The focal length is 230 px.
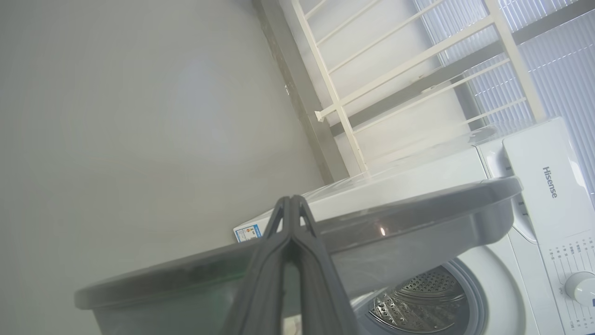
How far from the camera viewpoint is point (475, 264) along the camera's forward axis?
0.403 meters

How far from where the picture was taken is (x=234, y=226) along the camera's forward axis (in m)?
0.700

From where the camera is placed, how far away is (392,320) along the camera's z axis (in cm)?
53.2

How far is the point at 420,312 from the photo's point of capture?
1.663 feet

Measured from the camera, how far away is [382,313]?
547 mm

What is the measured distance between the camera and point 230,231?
2.258ft

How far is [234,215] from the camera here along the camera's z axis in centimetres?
72.1
